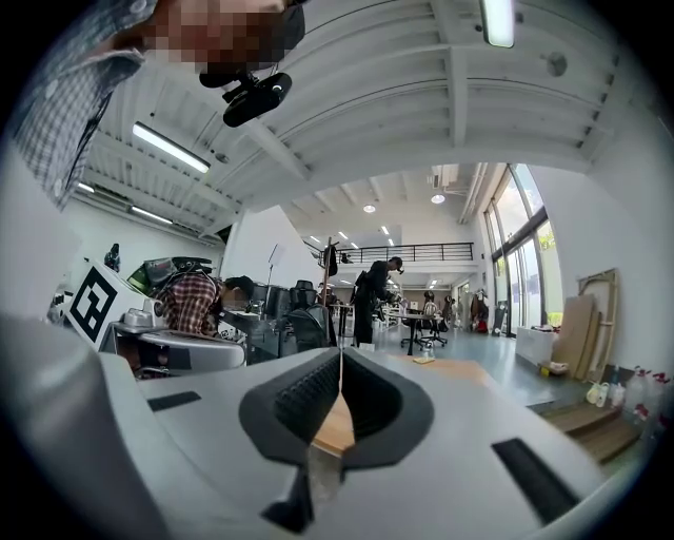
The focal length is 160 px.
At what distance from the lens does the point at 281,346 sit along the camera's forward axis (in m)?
1.823

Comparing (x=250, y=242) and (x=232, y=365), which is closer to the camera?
(x=232, y=365)

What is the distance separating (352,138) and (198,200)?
11.772 feet

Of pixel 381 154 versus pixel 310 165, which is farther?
pixel 310 165

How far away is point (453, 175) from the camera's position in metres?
3.776

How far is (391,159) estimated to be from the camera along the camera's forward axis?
1535mm

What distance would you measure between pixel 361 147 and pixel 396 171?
0.509 meters

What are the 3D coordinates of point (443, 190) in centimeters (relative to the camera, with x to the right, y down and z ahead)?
(352.0, -271.9, 447.3)

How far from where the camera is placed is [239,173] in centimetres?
209.1

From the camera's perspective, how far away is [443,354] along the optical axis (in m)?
2.306

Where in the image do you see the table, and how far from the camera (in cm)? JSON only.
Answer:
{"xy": [463, 372], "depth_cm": 69.9}

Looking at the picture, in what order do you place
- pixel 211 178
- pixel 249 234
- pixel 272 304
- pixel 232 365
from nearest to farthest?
1. pixel 232 365
2. pixel 211 178
3. pixel 249 234
4. pixel 272 304

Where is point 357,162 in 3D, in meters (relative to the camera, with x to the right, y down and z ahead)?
(0.218, -1.324, 1.727)

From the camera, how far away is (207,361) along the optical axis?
0.117 metres

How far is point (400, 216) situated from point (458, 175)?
2.546 m

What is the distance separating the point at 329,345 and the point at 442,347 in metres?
2.902

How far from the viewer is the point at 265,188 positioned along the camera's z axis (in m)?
2.492

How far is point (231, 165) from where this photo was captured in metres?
1.891
